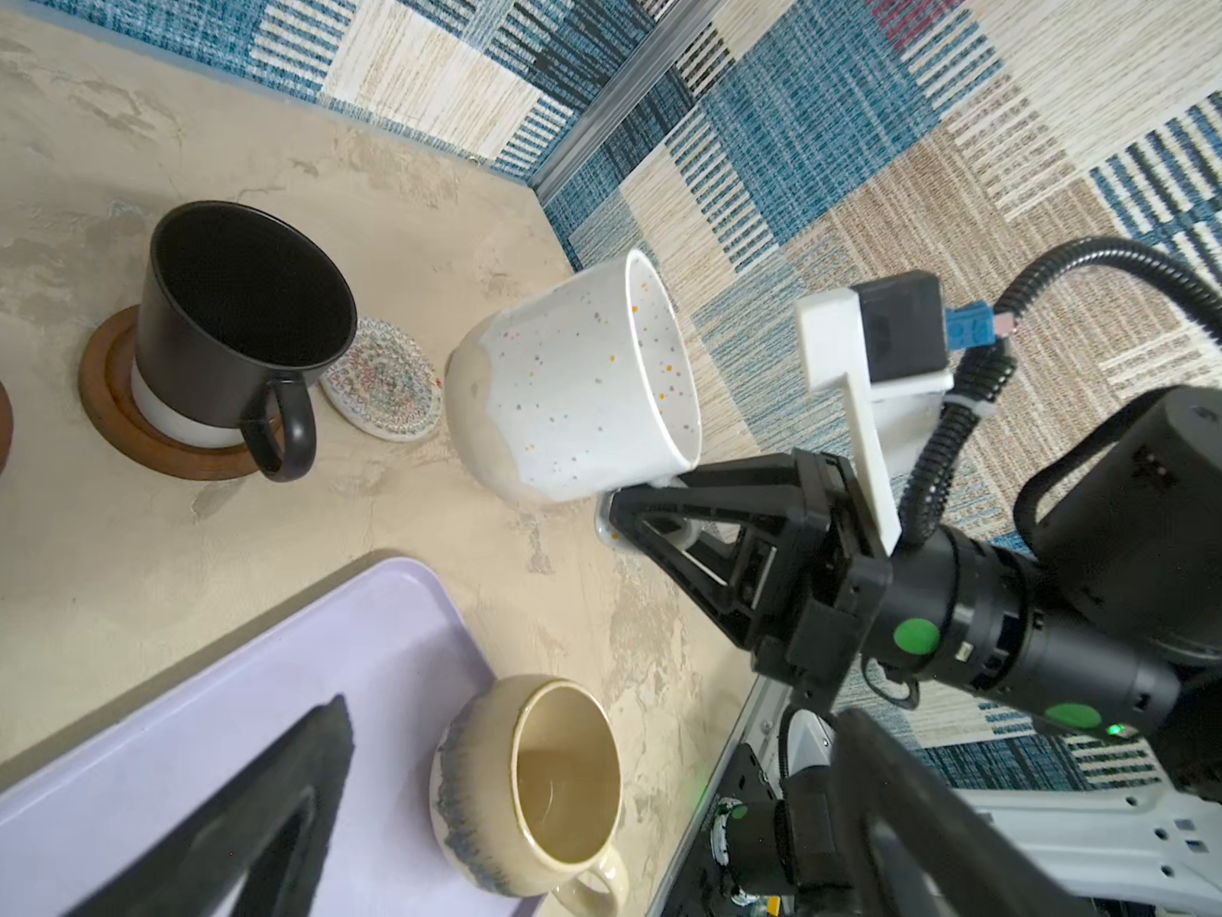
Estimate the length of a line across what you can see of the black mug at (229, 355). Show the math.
Actual size ≈ 12.3 cm
Opposite edges: (200, 446), (275, 217)
Apparent size = √((275 − 200)² + (446 − 217)²) = 241 px
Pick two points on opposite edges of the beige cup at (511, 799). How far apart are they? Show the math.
Actual size ≈ 10.5 cm
Opposite edges: (430, 805), (620, 792)
Apparent size = √((620 − 430)² + (805 − 792)²) = 190 px
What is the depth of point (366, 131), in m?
0.538
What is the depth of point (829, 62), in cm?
58.8
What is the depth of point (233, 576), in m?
0.285
